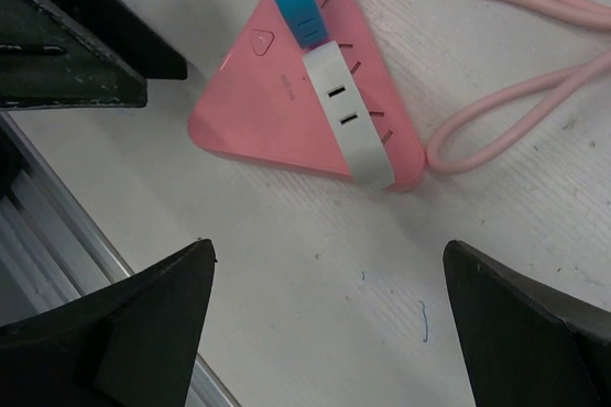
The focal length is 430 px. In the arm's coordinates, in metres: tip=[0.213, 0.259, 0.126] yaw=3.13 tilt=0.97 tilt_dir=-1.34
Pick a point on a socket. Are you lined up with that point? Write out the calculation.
Socket: pixel (259, 114)
Where the gripper would land if lowered vertically: (394, 238)
Offset right in the image ≈ -0.065 m
Offset up in the image ≈ 0.068 m
Image right, in the arm's axes = (cos(yaw), sin(yaw)) = (cos(3.13), sin(3.13)) = (-1.000, 0.012)
Image up, in the arm's axes = (-sin(yaw), cos(yaw)) = (-0.012, -1.000)
Move = offset right × image right + offset up × image up = -0.065 × (-1.000, 0.012) + 0.068 × (-0.012, -1.000) = (0.064, -0.069) m
New position = tip + move = (0.213, 0.259) + (0.064, -0.069) = (0.277, 0.190) m
Distance to move = √(0.064² + (-0.069)²) = 0.094 m
Lined up (within 0.02 m)? 0.094 ≥ 0.02, so no
